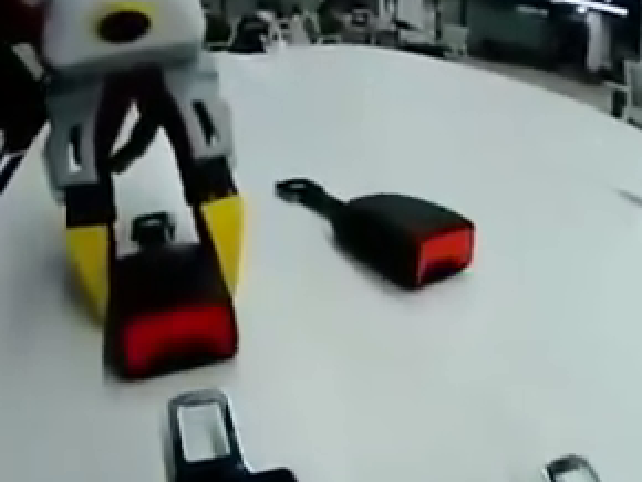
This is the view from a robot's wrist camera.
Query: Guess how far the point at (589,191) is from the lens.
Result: approximately 42 cm
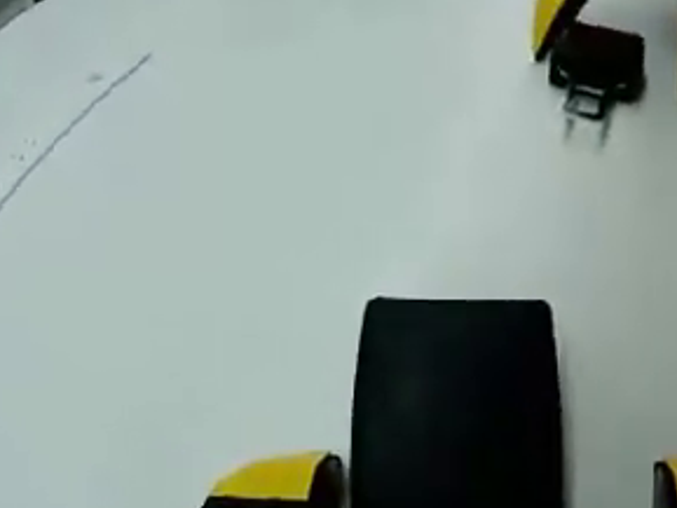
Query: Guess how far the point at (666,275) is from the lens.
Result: approximately 14 cm
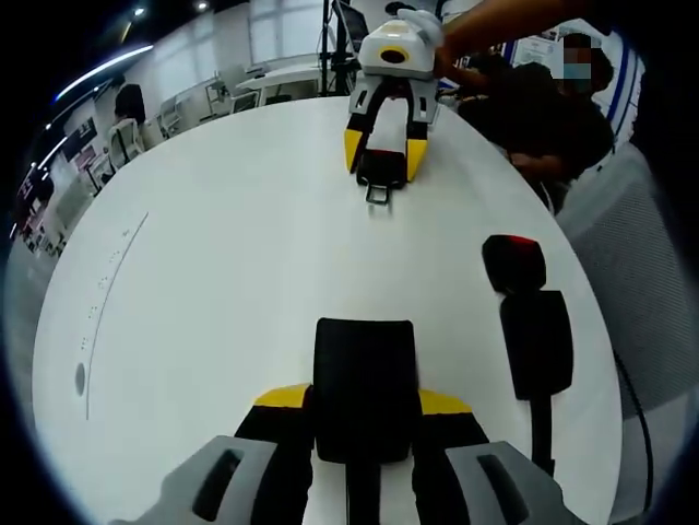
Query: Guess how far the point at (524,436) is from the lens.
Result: approximately 10 cm
